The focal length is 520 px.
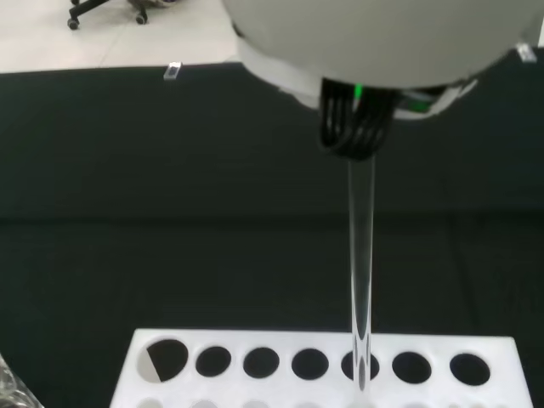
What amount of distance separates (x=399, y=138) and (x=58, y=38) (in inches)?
103.30

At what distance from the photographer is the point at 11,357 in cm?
42.6

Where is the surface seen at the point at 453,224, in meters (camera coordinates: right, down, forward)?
(0.169, 0.019, 0.493)

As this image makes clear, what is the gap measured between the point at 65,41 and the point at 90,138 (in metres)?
2.355

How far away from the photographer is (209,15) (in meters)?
2.800

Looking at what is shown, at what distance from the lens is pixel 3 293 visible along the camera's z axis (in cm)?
47.9

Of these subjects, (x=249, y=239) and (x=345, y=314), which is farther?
(x=249, y=239)

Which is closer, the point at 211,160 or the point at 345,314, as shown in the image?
the point at 345,314

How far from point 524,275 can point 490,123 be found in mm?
231

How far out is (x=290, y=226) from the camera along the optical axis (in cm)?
51.1

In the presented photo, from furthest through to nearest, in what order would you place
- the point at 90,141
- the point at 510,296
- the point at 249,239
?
the point at 90,141
the point at 249,239
the point at 510,296

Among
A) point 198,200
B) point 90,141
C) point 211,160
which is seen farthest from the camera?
point 90,141

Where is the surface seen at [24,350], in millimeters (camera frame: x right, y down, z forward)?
(-205, 120, 430)

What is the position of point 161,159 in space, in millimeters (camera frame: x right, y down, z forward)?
(-133, -53, 615)

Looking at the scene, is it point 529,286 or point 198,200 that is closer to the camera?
point 529,286

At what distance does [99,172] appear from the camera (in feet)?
1.993

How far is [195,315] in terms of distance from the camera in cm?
44.1

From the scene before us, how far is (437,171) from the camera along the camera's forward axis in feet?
1.819

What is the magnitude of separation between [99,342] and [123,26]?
267.3cm

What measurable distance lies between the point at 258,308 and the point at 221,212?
0.131 metres

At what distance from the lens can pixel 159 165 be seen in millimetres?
607

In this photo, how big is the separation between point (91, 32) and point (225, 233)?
260.8cm

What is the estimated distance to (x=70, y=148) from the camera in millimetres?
649
